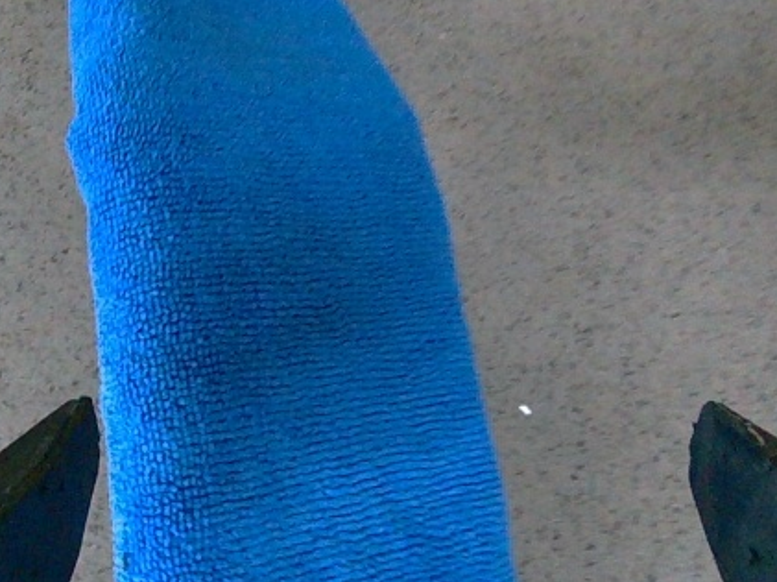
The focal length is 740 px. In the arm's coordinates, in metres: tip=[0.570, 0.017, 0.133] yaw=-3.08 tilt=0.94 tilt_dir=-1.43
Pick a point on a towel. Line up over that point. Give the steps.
Towel: at (312, 555)
Spot straight below the gripper: (384, 499)
Offset right in the image ~ -0.016 m
Offset up in the image ~ -0.012 m
Image right, in the arm's axes = (cos(yaw), sin(yaw)) = (cos(-3.08), sin(-3.08)) = (-0.998, -0.062)
Image up, in the arm's axes = (-sin(yaw), cos(yaw)) = (0.062, -0.998)
Move = offset right * image right + offset up * image up = -0.016 * (-0.998, -0.062) + (-0.012) * (0.062, -0.998) = (0.015, 0.013) m
Goal = tip + move = (0.570, 0.017) + (0.015, 0.013) = (0.585, 0.030) m
Length of the move = sqrt(0.015**2 + 0.013**2) = 0.01985 m
Lined up to begin with (within 0.02 m)? 0.01985 < 0.02, so yes
